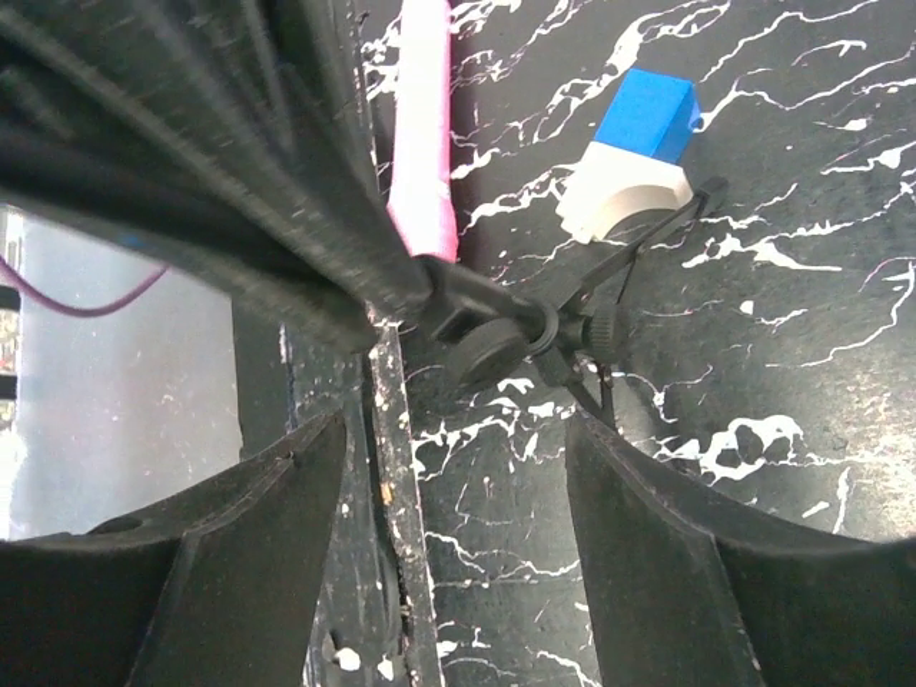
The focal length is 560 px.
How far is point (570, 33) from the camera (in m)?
0.33
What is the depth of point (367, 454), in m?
0.36
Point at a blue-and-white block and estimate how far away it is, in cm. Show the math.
Position in the image: (627, 172)
Endpoints: (594, 139), (691, 193)
Size in the image = √((691 - 594)² + (193 - 139)²) = 111 px
True size ≈ 5.3 cm
Depth = focal length × true size / size in the image = 560 × 5.3 / 111 = 26.7 cm
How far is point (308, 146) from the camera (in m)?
0.10
